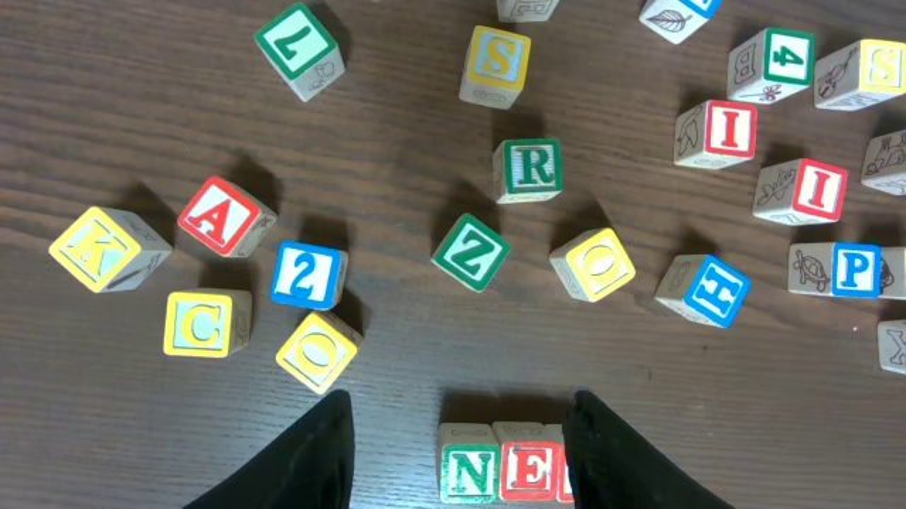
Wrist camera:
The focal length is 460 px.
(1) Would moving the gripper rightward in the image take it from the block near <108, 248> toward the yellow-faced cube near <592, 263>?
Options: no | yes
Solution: yes
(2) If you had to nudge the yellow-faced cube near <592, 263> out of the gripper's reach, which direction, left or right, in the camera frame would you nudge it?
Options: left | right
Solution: right
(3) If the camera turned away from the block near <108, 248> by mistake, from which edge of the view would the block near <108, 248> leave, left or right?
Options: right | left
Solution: left
